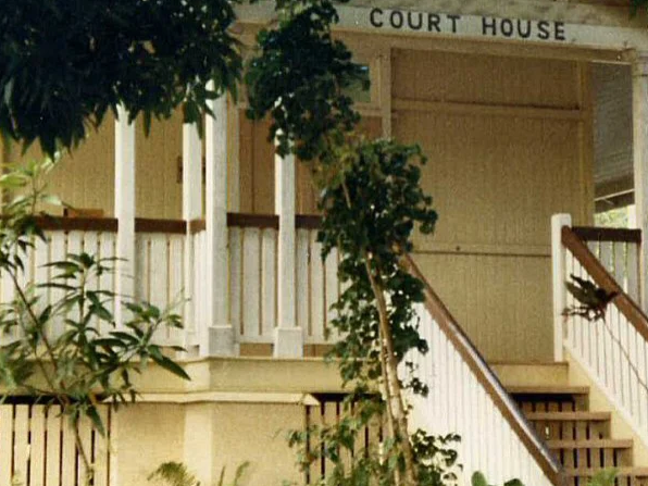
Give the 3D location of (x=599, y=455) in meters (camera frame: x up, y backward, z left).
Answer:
(-1.57, -12.60, -2.04)

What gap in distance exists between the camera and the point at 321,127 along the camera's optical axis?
9497mm

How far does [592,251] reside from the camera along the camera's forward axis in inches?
552

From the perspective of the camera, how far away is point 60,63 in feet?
26.8

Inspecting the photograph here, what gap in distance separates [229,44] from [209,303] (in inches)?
145

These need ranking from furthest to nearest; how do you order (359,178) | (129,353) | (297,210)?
(297,210)
(129,353)
(359,178)

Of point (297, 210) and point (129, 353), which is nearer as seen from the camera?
point (129, 353)

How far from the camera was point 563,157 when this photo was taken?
53.3 ft

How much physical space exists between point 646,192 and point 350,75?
535 centimetres

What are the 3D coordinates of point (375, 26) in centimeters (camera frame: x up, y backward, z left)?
(174, -1357, -42)

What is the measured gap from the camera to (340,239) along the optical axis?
377 inches

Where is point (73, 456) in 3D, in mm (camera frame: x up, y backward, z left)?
(-1546, -12359, 1821)

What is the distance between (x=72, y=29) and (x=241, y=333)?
4828 millimetres

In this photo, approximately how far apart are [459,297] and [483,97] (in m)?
1.95

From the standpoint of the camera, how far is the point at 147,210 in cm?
1445

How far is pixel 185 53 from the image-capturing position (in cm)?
889

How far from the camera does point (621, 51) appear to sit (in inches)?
574

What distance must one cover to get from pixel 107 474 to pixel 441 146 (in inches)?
194

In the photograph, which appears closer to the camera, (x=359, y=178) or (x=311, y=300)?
(x=359, y=178)

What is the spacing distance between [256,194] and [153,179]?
1.00 metres

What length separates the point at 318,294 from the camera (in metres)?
13.1

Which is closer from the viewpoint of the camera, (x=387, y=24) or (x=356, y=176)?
(x=356, y=176)

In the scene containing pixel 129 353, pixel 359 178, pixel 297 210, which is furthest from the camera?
pixel 297 210
